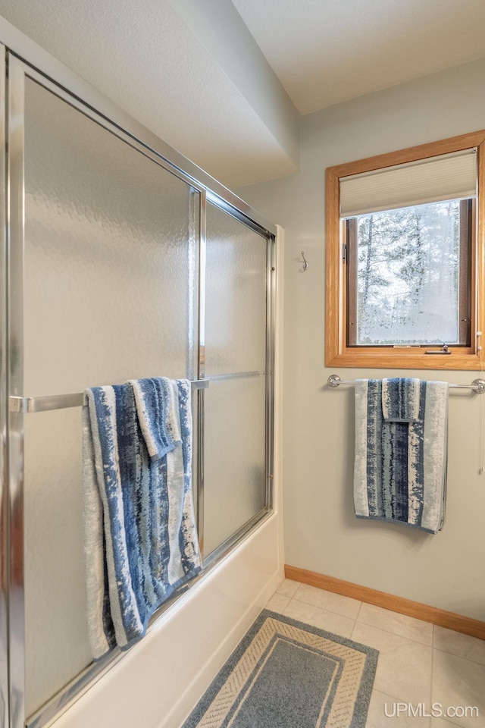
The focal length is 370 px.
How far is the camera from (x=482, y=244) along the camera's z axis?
1523 mm

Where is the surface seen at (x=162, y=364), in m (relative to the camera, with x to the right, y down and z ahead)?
(-0.25, 0.00, 1.14)

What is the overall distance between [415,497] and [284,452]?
65 cm

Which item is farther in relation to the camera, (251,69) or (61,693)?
(251,69)

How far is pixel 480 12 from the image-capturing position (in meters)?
1.30

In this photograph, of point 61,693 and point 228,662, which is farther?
point 228,662

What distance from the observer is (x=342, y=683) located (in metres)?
1.31

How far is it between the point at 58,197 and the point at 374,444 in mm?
1497

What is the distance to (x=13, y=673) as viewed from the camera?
0.73 meters

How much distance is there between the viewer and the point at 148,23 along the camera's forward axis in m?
1.02

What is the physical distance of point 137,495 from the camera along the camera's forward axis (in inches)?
35.6

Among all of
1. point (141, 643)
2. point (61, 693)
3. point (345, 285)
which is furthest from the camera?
point (345, 285)

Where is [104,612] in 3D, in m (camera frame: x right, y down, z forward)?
(-0.31, 0.56, 0.83)

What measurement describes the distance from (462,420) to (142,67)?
5.81 ft

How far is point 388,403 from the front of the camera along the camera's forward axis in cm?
161

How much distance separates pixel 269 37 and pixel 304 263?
0.90 meters

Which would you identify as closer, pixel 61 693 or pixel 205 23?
pixel 61 693

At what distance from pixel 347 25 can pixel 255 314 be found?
1.13 m

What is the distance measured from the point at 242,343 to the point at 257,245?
19.8 inches

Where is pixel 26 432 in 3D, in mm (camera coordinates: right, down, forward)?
(-463, 147, 789)

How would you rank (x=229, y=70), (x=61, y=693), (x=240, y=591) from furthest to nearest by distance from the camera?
(x=240, y=591) → (x=229, y=70) → (x=61, y=693)

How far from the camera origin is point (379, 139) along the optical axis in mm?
1694

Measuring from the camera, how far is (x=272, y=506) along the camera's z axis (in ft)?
6.15
